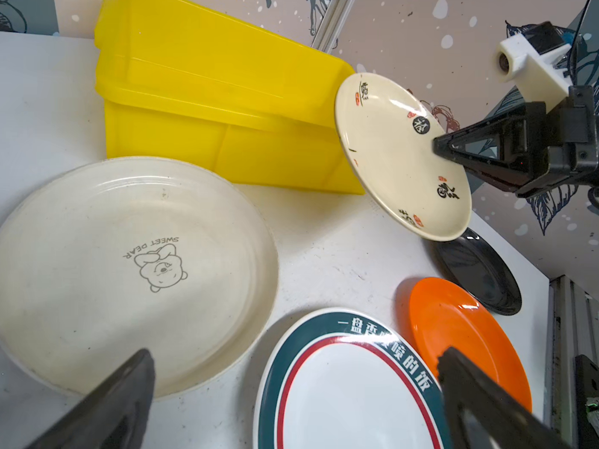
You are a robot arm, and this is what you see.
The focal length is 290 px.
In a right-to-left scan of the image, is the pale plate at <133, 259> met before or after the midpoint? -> after
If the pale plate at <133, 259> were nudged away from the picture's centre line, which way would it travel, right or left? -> left
